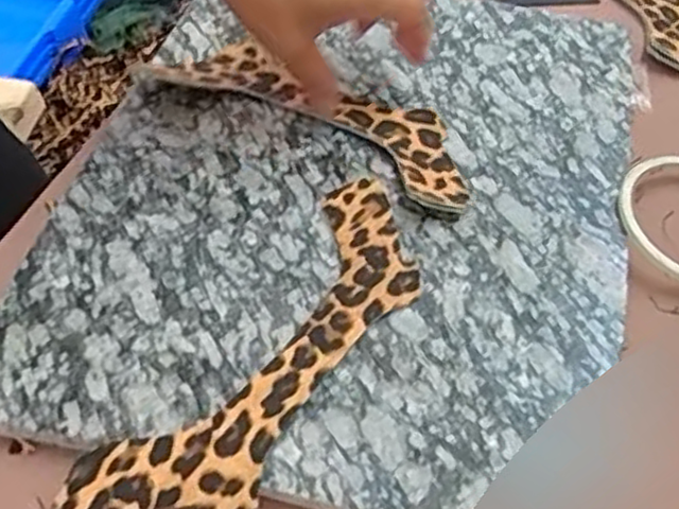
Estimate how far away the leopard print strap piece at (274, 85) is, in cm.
45.3
